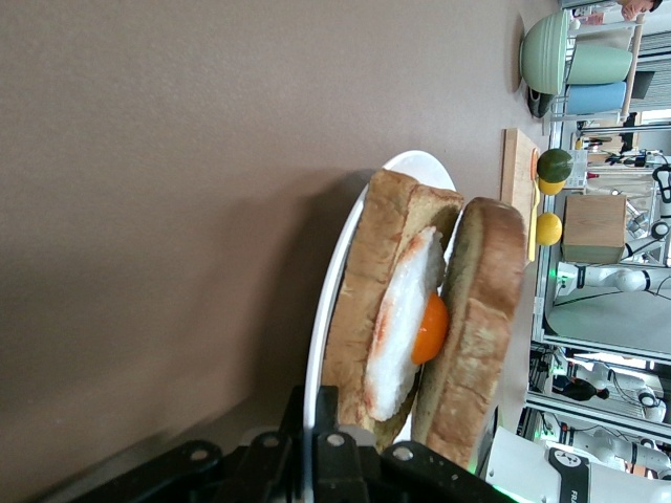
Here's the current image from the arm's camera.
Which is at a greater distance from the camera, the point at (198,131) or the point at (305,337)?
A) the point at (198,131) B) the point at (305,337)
B)
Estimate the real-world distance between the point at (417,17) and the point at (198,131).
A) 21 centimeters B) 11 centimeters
A)
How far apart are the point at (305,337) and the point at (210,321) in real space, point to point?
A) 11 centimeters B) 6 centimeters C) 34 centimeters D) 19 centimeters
B)
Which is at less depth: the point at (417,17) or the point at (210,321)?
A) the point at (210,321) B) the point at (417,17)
A)
